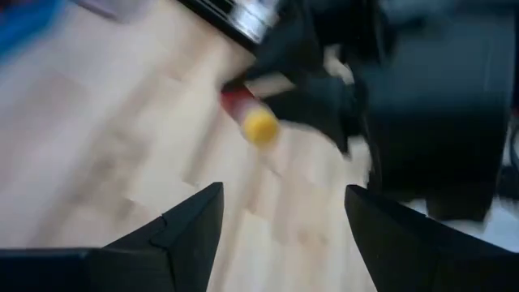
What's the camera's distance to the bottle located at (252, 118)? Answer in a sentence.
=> The camera is 12.3 cm from the bottle located at (252, 118).
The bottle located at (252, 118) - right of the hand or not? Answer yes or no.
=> No
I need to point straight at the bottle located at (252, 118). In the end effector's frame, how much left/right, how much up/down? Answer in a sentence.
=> The alignment correction needed for the bottle located at (252, 118) in the gripper frame is 1.4 cm to the left and 2.7 cm up.
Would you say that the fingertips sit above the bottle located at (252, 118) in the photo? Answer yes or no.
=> No.
